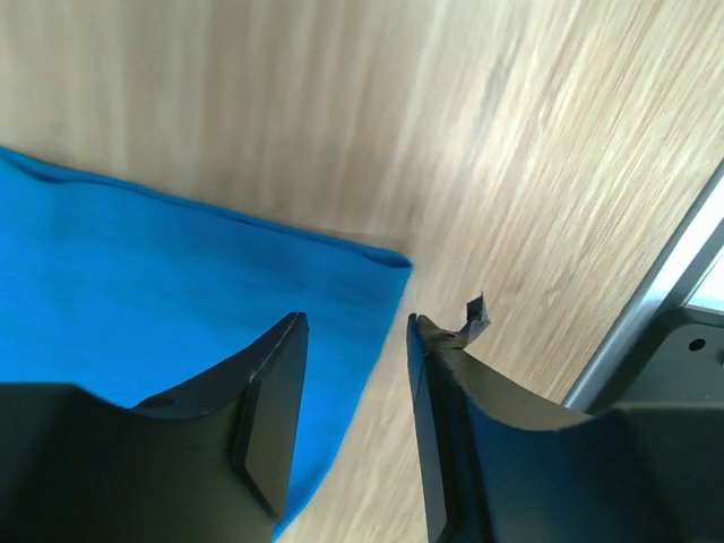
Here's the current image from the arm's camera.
> Now determine: the point at (x=8, y=300) or the point at (x=224, y=414), which is farther from the camera? Tell me briefly.
The point at (x=8, y=300) is more distant.
> Please report the distance between the lens and the point at (x=706, y=276). Tell me briefly.
That's 0.166 m.
> distance from the point at (x=706, y=276) to the point at (x=438, y=91)? Tell me briefly.
Just about 0.126 m.
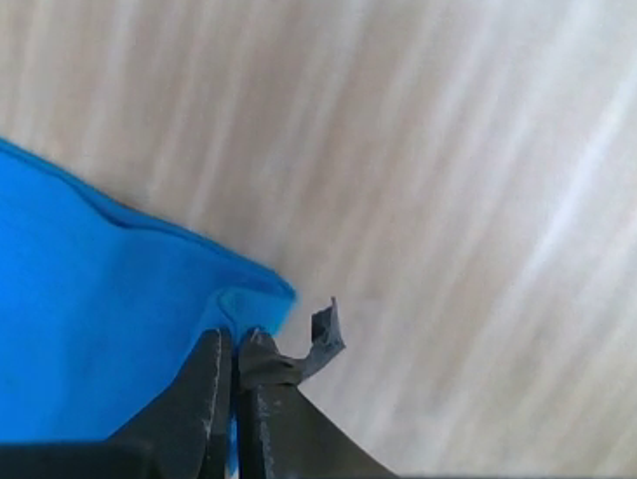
> Please report the distance between the lens and the point at (x=44, y=141). Tell me briefly.
That's 0.177 m.
> distance from the point at (x=270, y=211) to the point at (x=75, y=274)? Tell me briefly.
Just about 0.059 m.
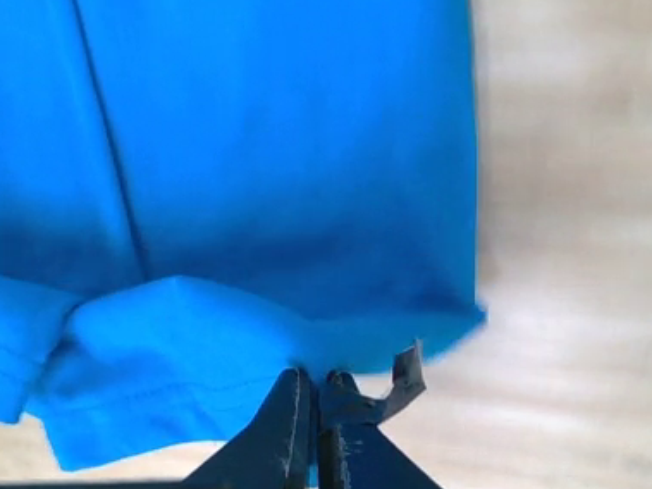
> Please report the distance between the lens and the point at (x=264, y=221). Tell me briefly.
That's 0.227 m.
> distance from the point at (x=439, y=173) to the point at (x=651, y=417)? Tell me briefly.
Just about 0.102 m.
